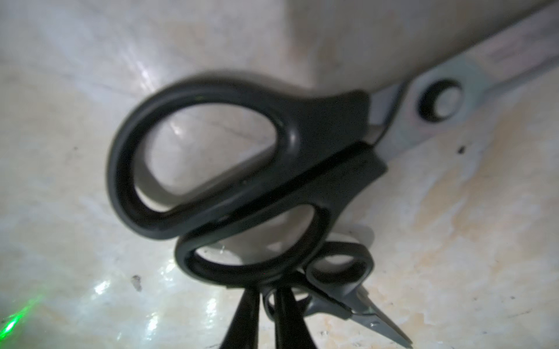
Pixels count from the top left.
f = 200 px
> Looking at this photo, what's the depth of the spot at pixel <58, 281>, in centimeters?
about 7.9cm
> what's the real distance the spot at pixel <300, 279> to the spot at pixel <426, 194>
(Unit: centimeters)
about 5.6cm
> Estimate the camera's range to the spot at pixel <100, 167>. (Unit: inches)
about 2.2in
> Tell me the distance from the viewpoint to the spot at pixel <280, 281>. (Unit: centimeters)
about 7.7cm
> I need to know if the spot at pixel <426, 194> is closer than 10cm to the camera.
yes
